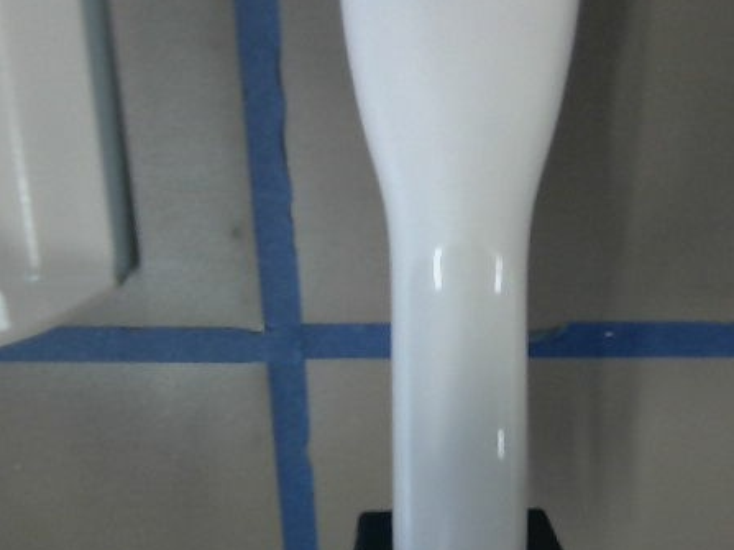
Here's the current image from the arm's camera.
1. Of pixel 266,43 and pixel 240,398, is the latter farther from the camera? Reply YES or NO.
YES
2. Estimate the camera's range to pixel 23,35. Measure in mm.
Roughly 172 mm
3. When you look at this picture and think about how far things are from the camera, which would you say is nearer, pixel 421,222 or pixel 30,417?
Pixel 421,222
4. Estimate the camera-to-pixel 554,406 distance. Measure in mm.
Roughly 193 mm
